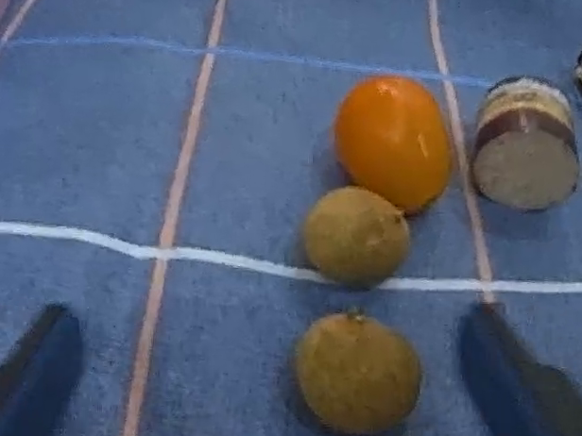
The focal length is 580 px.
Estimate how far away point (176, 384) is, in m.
0.126
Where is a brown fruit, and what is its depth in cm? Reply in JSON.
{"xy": [356, 368], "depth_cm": 11.3}
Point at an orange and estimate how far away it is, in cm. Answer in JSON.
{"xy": [387, 129], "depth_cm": 15.7}
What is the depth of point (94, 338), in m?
0.133
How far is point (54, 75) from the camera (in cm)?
20.1
